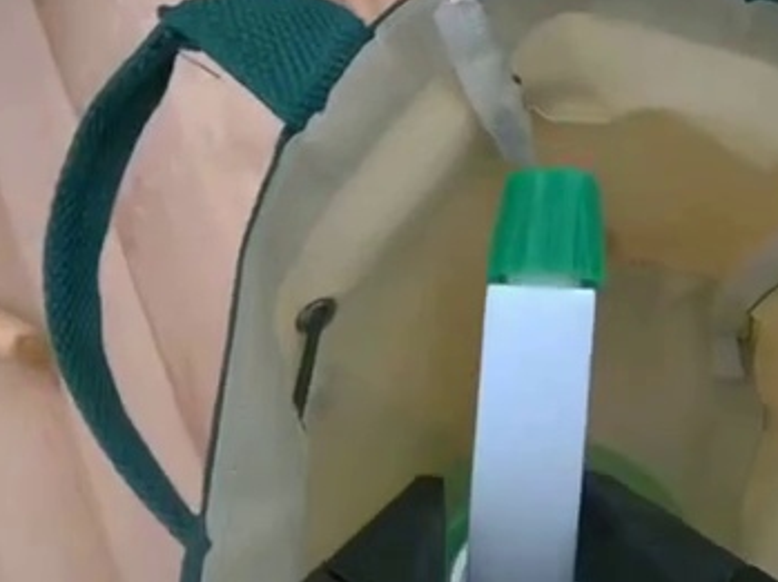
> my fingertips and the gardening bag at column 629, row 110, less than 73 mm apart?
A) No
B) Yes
A
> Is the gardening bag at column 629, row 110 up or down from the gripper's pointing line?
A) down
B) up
B
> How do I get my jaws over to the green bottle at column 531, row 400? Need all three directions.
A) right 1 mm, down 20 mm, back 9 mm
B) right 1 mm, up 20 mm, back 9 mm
B
